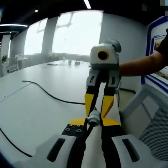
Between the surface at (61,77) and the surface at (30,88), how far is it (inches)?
11.6 in
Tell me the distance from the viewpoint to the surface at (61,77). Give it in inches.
24.5 in
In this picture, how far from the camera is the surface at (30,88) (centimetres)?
38.4 cm
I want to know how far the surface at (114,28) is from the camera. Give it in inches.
67.3 in
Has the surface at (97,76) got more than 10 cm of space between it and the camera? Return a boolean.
True
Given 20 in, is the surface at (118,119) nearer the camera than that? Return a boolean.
True
